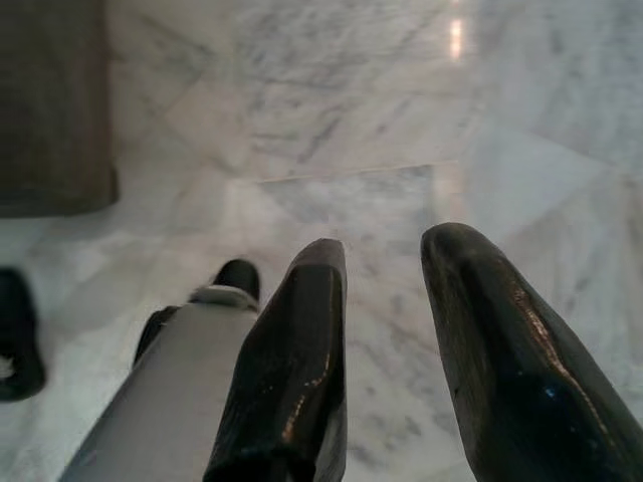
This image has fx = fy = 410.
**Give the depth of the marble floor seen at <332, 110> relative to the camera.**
Its depth is about 65.6 centimeters.

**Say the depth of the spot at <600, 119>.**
I'd say 81.8 centimeters.

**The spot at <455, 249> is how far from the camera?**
8.0 centimeters.

